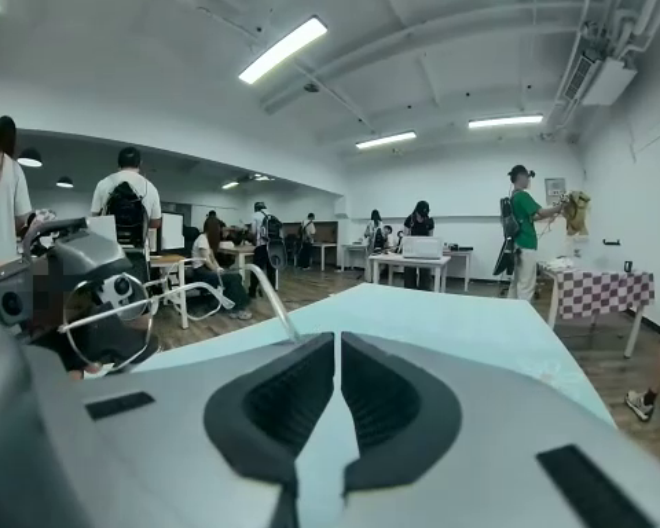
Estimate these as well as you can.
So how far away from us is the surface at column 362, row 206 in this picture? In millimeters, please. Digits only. 5199
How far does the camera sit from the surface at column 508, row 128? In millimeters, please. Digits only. 2623
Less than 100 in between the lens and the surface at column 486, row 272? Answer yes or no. No
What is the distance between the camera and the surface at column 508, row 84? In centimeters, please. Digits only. 187.8
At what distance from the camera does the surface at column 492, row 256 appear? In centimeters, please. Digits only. 340.4
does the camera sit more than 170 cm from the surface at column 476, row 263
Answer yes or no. Yes
